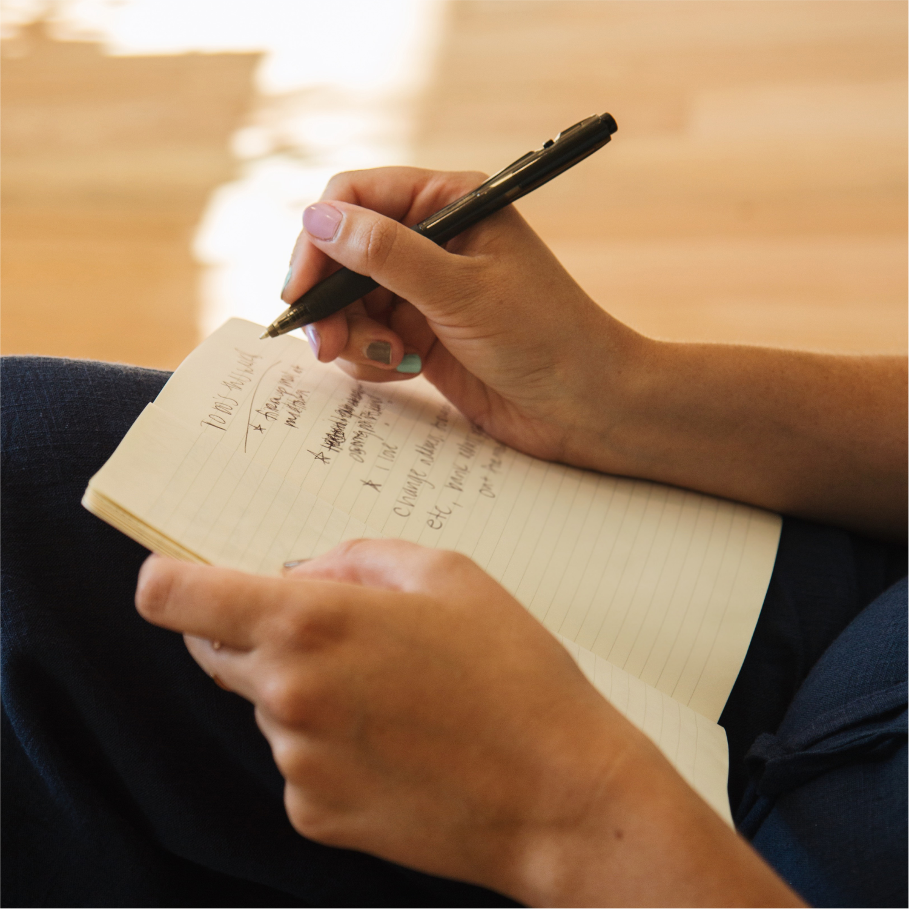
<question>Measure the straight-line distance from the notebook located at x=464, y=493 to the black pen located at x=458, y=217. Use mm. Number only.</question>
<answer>89</answer>
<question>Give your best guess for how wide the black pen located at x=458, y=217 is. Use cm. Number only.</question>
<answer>1.0</answer>
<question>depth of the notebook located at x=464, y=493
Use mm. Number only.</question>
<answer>399</answer>
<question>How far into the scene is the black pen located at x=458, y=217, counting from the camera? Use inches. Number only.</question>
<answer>16.0</answer>
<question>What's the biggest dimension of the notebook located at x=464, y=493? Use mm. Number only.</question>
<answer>198</answer>
